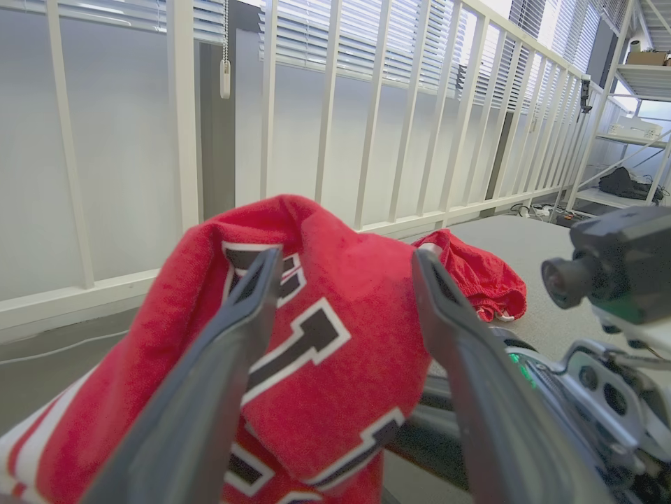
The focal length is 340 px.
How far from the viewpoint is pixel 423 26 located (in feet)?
3.67

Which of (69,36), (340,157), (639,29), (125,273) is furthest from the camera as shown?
(639,29)

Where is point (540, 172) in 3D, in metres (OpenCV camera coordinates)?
(1.619, -0.628, 2.660)

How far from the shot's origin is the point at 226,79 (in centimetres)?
78.1

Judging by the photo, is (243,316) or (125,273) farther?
(125,273)

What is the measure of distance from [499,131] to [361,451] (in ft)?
7.04

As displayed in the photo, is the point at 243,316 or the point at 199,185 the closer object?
the point at 243,316

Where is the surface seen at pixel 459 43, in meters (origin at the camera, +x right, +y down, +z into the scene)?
(0.498, -0.837, 1.331)

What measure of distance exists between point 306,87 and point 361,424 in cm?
111.6

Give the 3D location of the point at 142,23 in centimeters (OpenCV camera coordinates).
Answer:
(-39.8, -47.0, 66.6)

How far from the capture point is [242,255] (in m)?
0.11

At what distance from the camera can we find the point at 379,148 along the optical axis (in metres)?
1.26

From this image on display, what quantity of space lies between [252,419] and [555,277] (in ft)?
0.34

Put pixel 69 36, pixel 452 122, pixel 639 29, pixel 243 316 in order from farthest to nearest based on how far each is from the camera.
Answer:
pixel 639 29 > pixel 452 122 > pixel 69 36 > pixel 243 316

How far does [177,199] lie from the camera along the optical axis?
726 mm

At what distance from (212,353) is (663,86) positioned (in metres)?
3.96

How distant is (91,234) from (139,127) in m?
0.29

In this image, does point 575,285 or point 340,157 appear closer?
point 575,285

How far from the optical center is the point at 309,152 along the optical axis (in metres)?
1.14

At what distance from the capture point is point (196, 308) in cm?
10.4

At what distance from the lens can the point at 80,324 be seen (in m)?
0.84

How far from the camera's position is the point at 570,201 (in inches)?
128.87

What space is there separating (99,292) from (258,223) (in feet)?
2.33
